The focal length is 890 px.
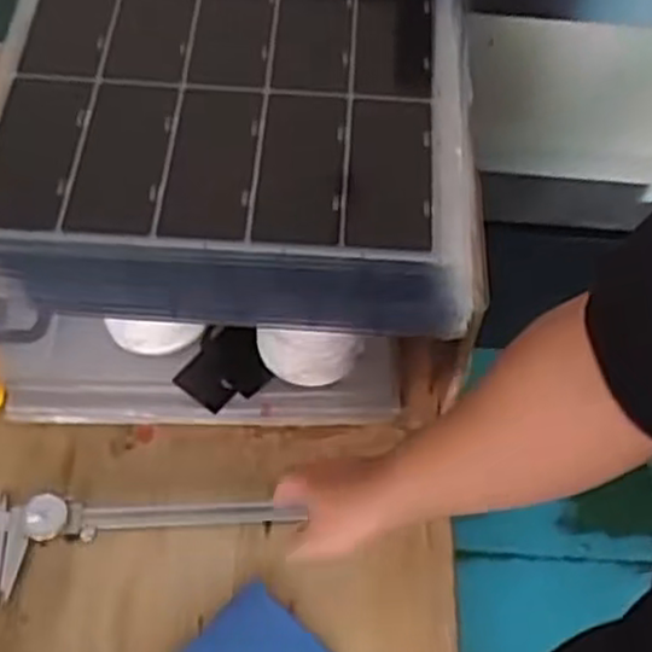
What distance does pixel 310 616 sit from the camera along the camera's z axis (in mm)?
732

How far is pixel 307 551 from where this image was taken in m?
0.645

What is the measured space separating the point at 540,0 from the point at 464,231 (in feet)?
0.736

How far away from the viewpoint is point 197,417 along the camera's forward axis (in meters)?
0.814

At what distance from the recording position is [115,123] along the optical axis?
66.1 cm

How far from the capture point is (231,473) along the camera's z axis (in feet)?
2.636

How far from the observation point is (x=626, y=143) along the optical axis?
0.856m

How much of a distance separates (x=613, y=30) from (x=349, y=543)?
475mm

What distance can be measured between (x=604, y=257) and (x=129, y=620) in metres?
0.744

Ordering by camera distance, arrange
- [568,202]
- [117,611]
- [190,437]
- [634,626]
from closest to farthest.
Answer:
[634,626] → [117,611] → [190,437] → [568,202]

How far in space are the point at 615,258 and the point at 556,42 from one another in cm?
44.9

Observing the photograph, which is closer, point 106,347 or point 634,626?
point 634,626

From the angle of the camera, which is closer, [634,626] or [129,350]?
[634,626]

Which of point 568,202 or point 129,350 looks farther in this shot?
point 568,202

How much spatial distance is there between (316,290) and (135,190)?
21.4 centimetres

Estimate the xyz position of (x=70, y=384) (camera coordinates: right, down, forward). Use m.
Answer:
(-0.230, 0.053, 0.812)

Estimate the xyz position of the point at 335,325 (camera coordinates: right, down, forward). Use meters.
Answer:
(0.007, 0.000, 0.638)

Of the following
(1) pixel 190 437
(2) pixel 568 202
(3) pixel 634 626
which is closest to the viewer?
(3) pixel 634 626

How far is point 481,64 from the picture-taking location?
2.591ft

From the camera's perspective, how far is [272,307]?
0.622m

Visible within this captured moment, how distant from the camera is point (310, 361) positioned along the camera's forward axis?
2.519 ft

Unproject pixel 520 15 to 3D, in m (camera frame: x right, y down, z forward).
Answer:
(0.164, -0.262, 0.737)

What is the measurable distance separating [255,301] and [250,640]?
287 millimetres
